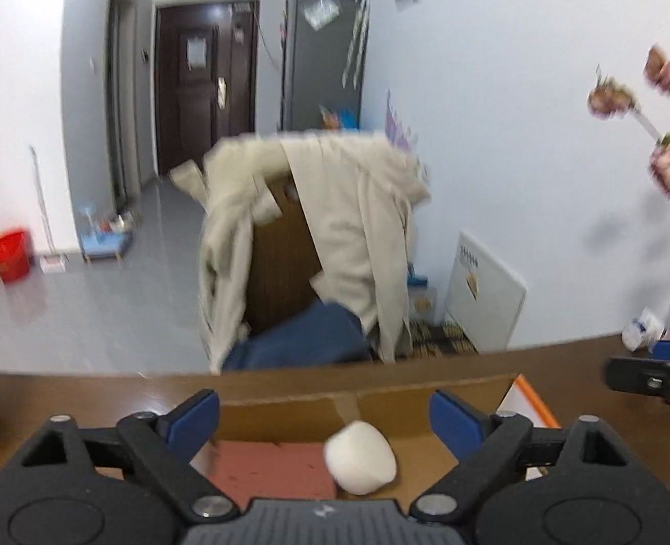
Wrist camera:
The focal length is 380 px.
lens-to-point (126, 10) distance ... 258 cm
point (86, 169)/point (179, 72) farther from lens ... point (179, 72)
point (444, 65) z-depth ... 137 cm
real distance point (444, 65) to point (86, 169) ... 237 cm
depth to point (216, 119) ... 393 cm
